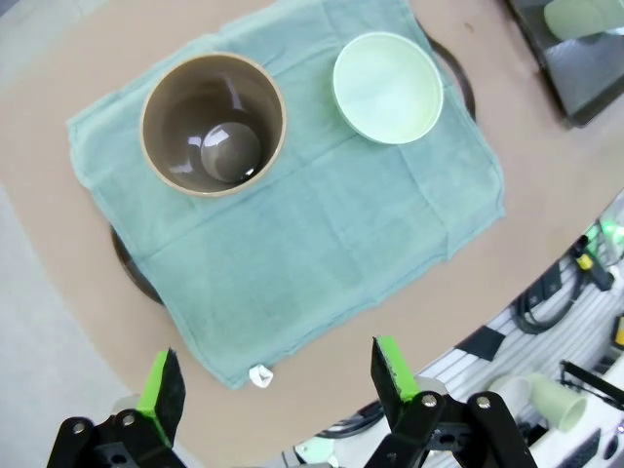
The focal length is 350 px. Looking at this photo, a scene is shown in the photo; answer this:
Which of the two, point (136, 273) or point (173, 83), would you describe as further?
point (136, 273)

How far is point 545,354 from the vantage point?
64.4 cm

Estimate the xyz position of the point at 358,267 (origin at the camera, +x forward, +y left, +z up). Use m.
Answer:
(0.374, -0.058, -0.028)

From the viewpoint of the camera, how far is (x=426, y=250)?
377mm

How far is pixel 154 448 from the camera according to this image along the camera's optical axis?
0.08 m

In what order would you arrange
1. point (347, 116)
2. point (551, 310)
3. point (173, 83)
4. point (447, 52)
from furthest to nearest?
point (551, 310) → point (447, 52) → point (347, 116) → point (173, 83)

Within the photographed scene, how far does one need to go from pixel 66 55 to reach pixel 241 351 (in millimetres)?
403

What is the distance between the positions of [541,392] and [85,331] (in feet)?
2.68

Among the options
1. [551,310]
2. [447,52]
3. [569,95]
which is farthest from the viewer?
[551,310]

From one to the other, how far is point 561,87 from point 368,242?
0.40 m

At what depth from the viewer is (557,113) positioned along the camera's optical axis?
0.41 m

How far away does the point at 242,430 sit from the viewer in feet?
1.33

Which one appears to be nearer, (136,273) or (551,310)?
(136,273)

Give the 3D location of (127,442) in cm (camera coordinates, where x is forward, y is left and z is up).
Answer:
(8.0, 5.0, -5.7)

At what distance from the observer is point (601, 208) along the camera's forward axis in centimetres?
44.4

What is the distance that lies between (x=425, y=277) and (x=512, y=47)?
347mm

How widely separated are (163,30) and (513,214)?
0.49m

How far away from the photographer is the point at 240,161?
0.35m

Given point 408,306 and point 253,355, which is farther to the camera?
point 408,306

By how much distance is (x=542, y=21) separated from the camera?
1.237ft

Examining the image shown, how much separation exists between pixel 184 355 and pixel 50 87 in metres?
0.36

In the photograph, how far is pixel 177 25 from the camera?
12.74 inches

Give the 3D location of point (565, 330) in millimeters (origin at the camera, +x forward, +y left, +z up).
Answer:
(646, -605, -205)
